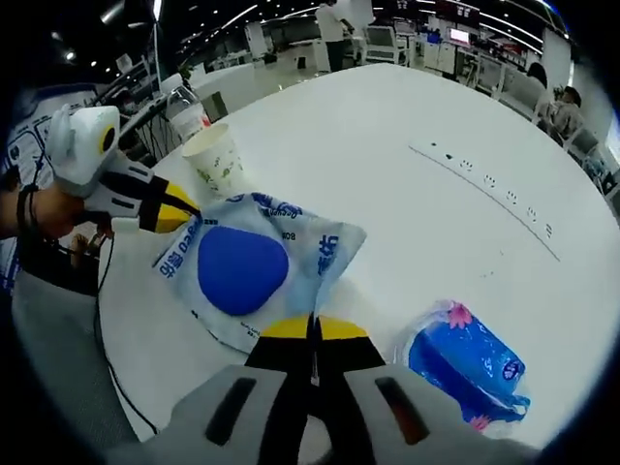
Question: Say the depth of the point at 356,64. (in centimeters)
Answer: Maybe 252.1 cm.

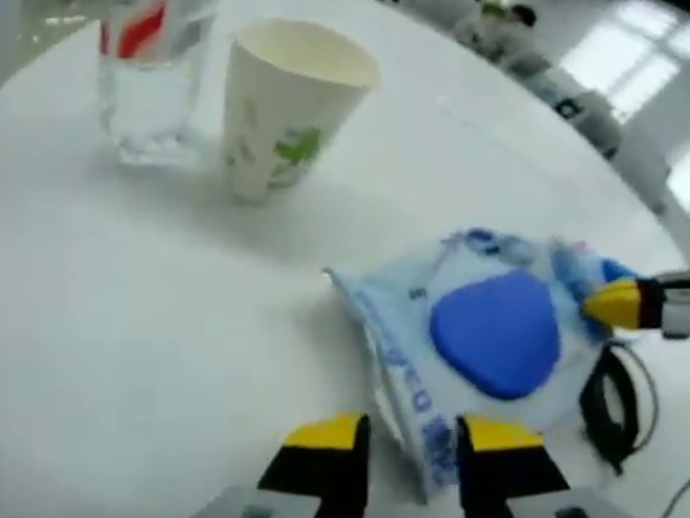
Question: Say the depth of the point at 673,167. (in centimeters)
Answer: Maybe 153.1 cm.

